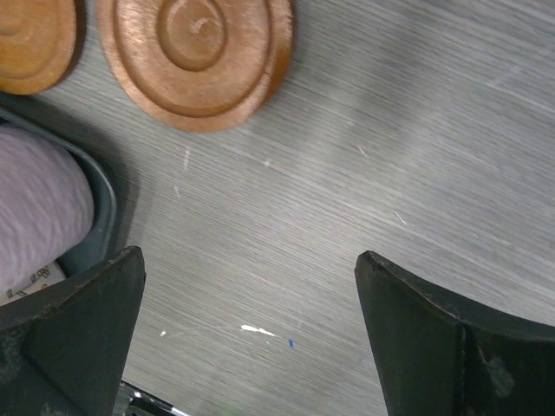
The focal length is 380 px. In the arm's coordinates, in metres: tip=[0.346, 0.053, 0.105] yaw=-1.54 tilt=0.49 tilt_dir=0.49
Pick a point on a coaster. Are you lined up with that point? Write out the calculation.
Coaster: pixel (198, 52)
Where the gripper would land: (286, 178)
Gap right in the picture ≈ -0.049 m
Gap up in the picture ≈ 0.073 m
Picture right, in the arm's axes = (cos(yaw), sin(yaw)) = (cos(-1.54), sin(-1.54)) = (0.031, -1.000)
Picture up, in the arm's axes = (-sin(yaw), cos(yaw)) = (1.000, 0.031)
Move = gap right × picture right + gap up × picture up = -0.049 × (0.031, -1.000) + 0.073 × (1.000, 0.031) = (0.071, 0.051) m
Goal = tip + move = (0.346, 0.053) + (0.071, 0.051) = (0.417, 0.104) m
Distance to move = √(0.071² + 0.051²) = 0.087 m
Lined up (within 0.02 m)? 0.087 ≥ 0.02, so no
